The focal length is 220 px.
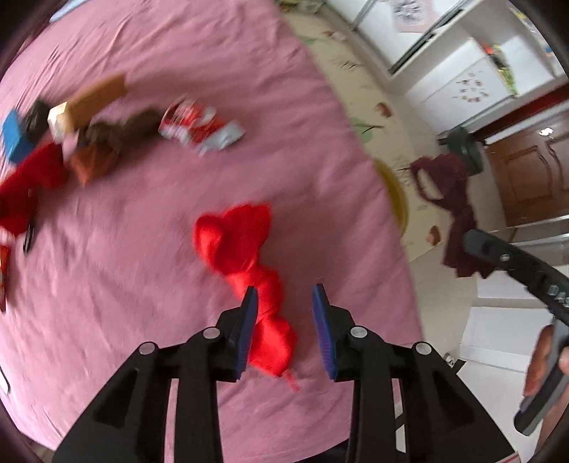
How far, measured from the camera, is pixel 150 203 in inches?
7.31

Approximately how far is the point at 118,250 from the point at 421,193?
261 mm

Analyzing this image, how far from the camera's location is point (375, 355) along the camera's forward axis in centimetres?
6.2

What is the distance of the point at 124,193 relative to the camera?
179 mm

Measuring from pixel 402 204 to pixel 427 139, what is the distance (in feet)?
3.086

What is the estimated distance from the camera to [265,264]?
0.208 metres

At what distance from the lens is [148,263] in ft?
0.582

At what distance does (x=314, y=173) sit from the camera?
240 mm

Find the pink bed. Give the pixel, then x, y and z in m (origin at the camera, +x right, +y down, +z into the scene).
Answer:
[142, 249], at (-0.137, 0.011, 0.177)

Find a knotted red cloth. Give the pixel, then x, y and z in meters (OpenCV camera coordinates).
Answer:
[245, 249], at (-0.031, 0.009, 0.170)

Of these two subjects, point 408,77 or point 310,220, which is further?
point 408,77

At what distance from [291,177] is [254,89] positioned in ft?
0.445

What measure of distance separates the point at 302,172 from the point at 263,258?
104mm

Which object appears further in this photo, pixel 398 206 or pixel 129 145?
pixel 398 206

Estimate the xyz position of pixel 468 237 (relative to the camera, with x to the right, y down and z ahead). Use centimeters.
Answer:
(13.3, 0.0, 11.8)

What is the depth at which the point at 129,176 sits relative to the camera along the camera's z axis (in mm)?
182

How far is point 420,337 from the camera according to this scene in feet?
0.800

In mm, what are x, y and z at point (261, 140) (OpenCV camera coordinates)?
(-26, -109, 227)
